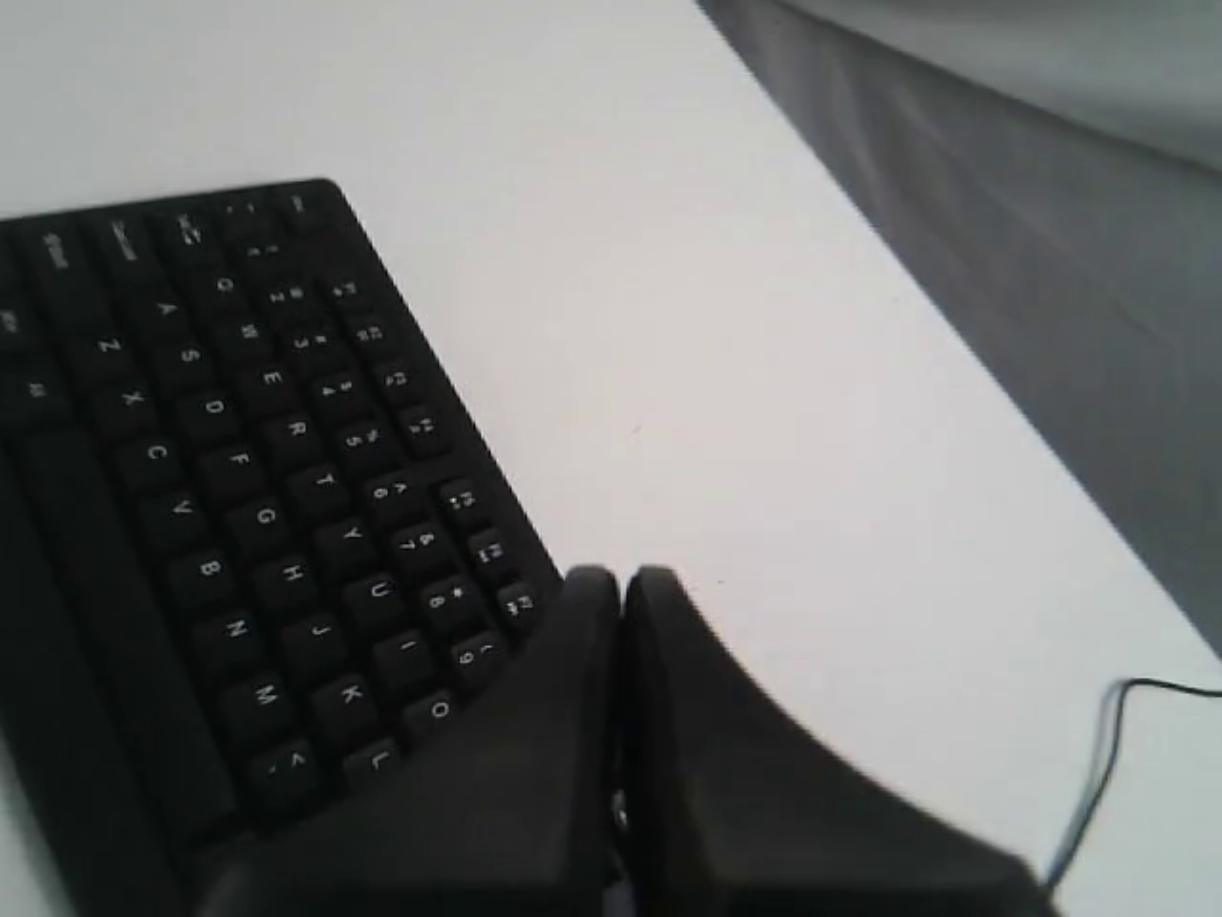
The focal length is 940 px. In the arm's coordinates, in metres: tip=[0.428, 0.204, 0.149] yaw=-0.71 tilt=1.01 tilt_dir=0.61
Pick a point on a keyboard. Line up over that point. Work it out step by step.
Keyboard: pixel (273, 558)
Where the gripper would land: (360, 882)
Error right in the picture ≈ -0.040 m
Error up in the picture ≈ 0.075 m
Picture right, in the arm's axes = (cos(yaw), sin(yaw)) = (cos(-0.71), sin(-0.71)) = (0.758, -0.652)
Picture up, in the arm's axes = (-sin(yaw), cos(yaw)) = (0.652, 0.758)
Move = error right * picture right + error up * picture up = -0.040 * (0.758, -0.652) + 0.075 * (0.652, 0.758) = (0.019, 0.083) m
Goal = tip + move = (0.428, 0.204) + (0.019, 0.083) = (0.447, 0.287) m
Length of the move = sqrt(0.019^2 + 0.083^2) = 0.085 m
Lined up before the move (within 0.02 m)? 0.085 >= 0.02, so no
